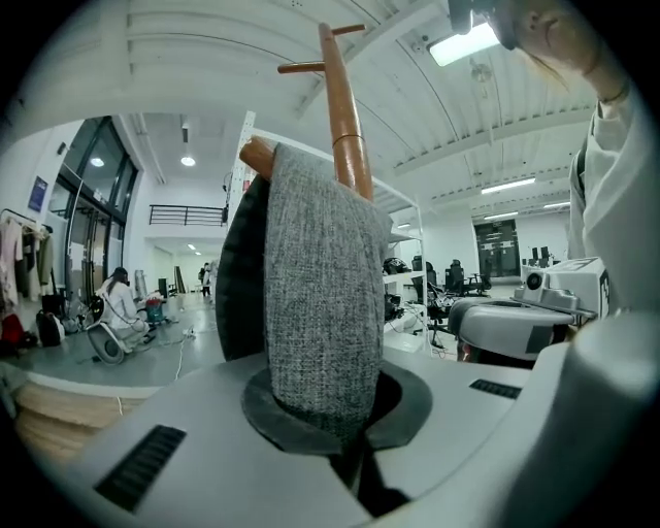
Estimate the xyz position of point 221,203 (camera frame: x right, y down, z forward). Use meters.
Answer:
(-4.239, -2.356, 5.178)

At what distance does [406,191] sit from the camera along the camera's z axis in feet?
10.522

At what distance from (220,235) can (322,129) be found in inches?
213.84

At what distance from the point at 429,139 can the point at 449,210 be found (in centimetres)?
344.4

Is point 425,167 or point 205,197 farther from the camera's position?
point 205,197

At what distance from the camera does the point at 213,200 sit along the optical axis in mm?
4940

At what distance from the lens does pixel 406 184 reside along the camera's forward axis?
2937 millimetres

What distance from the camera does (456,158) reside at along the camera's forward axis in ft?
6.401

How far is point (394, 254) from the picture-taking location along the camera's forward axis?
2151 millimetres

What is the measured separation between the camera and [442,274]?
4.576 m

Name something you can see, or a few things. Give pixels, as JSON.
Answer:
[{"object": "short peg", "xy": [258, 157]}]

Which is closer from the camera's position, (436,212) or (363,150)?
(363,150)

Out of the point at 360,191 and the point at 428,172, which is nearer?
the point at 360,191

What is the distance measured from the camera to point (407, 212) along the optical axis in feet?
15.973

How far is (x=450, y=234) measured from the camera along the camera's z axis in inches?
168.76

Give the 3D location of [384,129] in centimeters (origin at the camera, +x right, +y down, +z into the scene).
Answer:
(74.4, -182.4, 165.9)

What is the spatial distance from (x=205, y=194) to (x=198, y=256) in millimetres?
2577

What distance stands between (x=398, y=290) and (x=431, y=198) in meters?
3.141
